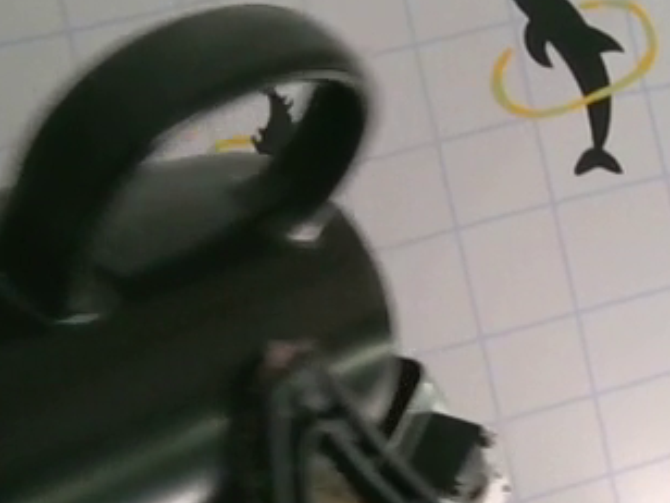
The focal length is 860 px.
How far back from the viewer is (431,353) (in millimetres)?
642

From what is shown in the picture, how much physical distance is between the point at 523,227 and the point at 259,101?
218 millimetres

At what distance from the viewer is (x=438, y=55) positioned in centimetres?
64.0

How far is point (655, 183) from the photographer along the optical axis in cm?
64.8

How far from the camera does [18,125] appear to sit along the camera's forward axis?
0.628 meters

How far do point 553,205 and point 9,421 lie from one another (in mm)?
559

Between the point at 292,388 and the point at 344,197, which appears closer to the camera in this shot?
the point at 292,388

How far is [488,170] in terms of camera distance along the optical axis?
643 millimetres

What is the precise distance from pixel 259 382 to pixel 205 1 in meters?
0.521

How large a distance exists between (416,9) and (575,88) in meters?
0.135

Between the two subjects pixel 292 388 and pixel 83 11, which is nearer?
pixel 292 388

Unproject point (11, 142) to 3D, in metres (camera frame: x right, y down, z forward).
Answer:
(-0.228, -0.077, 0.628)

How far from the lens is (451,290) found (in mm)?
642

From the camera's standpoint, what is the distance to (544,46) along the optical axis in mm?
643

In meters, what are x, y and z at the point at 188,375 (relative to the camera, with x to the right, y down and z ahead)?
(-0.026, 0.022, 0.154)

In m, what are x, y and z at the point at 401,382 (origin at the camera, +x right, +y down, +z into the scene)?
(0.020, 0.038, 0.249)

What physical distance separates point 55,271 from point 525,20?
56.6cm

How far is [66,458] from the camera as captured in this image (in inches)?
5.40

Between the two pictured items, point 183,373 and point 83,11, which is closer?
point 183,373

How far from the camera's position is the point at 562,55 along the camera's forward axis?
2.112 ft

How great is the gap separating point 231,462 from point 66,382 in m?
0.032
